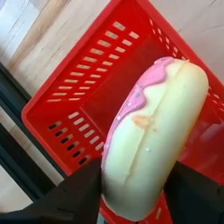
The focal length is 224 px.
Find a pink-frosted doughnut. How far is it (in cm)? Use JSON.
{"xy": [156, 131], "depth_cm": 7.8}
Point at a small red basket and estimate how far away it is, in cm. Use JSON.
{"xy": [96, 90], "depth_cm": 19.2}
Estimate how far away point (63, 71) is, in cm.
13.3
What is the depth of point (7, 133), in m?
0.243
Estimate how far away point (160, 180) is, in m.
0.084
